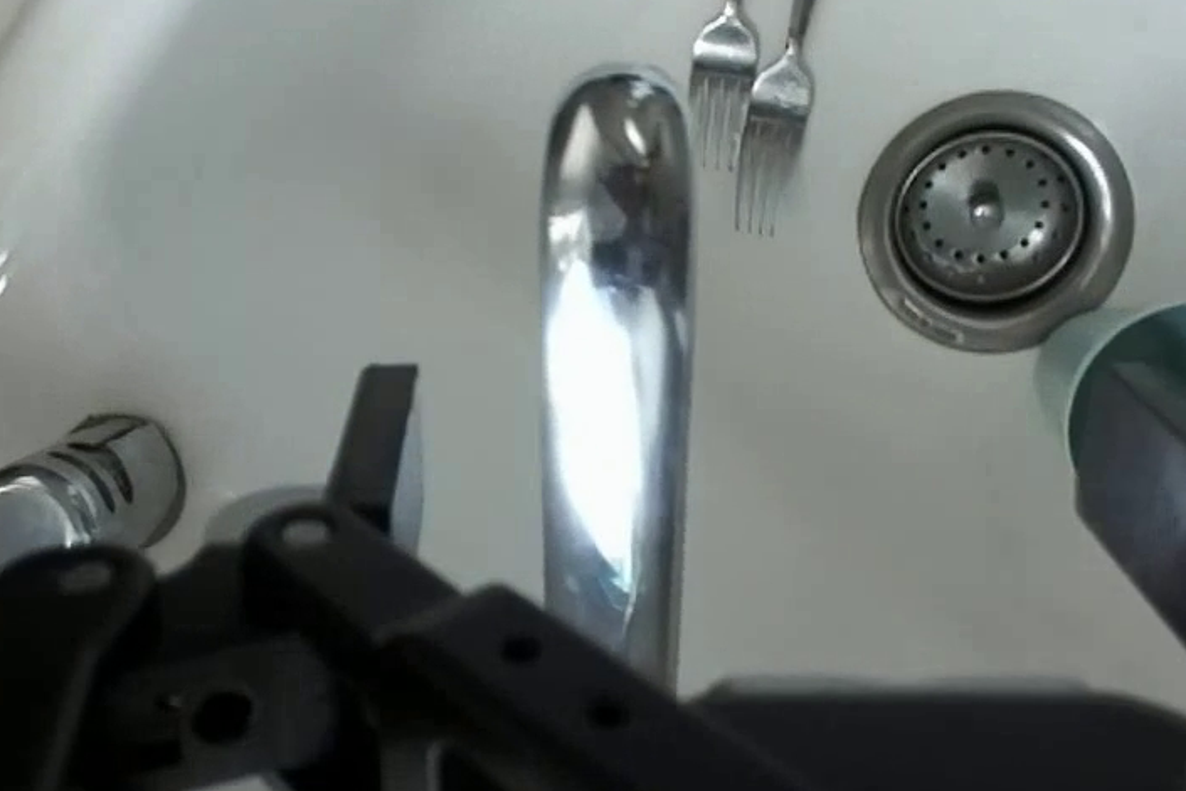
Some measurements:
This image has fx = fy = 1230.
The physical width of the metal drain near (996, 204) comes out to 11.6 cm.
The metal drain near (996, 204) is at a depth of 55.1 cm.
